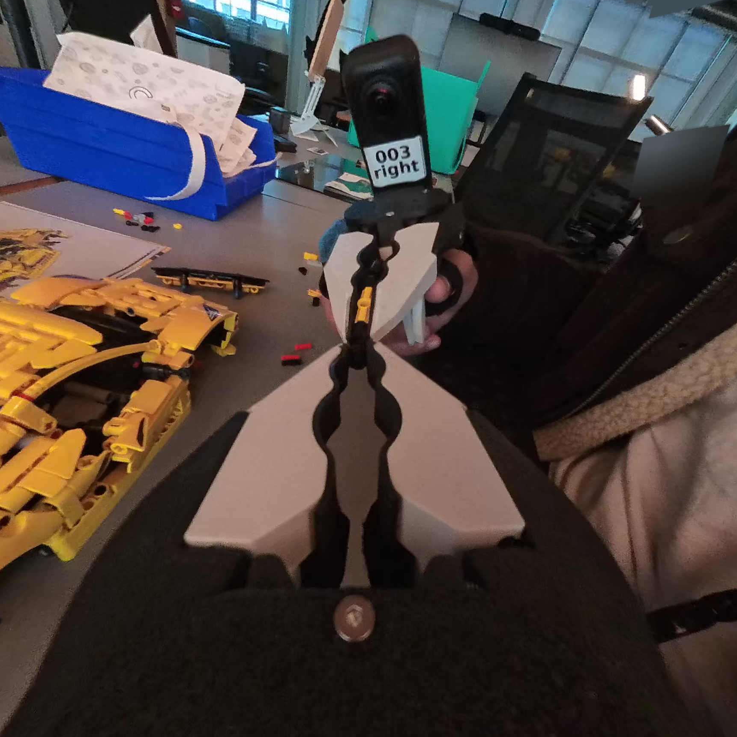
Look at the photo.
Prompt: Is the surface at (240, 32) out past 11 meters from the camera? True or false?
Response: False

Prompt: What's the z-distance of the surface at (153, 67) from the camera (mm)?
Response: Somewhere near 501 millimeters.

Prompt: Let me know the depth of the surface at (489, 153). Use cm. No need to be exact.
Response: Looks like 123 centimeters.

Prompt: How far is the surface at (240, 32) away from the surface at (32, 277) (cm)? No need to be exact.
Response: 674 centimeters

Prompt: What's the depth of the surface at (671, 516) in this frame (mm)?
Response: The depth is 201 millimeters.

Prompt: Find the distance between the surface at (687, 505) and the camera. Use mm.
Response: Looks like 195 millimeters.

